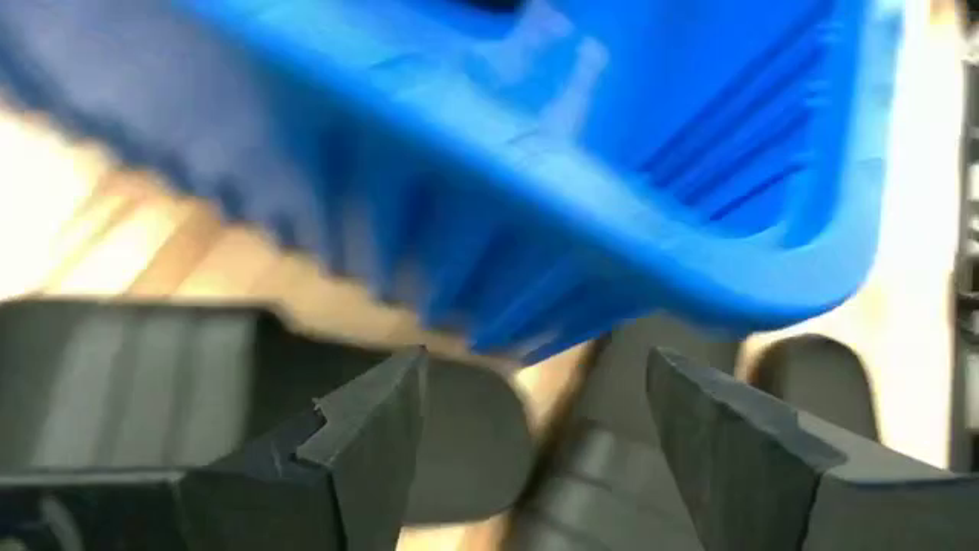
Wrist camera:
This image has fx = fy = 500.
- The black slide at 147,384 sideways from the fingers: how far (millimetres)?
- 156 millimetres to the left, more or less.
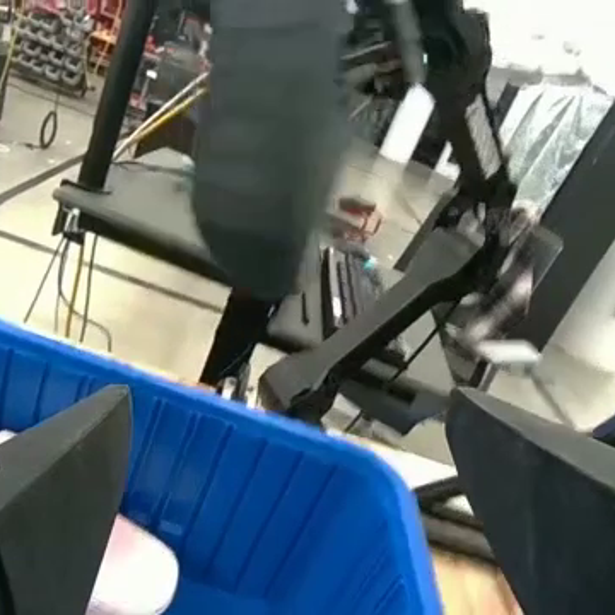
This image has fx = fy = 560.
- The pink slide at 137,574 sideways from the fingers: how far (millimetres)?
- 98 millimetres to the left, more or less.
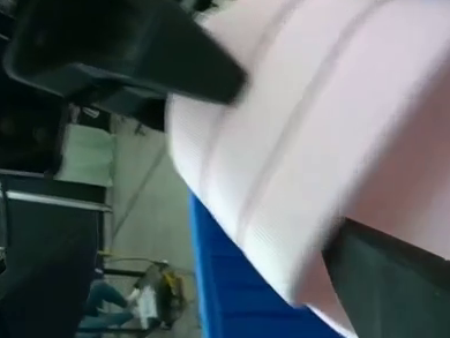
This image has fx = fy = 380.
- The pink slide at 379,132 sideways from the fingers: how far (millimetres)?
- 34 millimetres to the right, more or less.
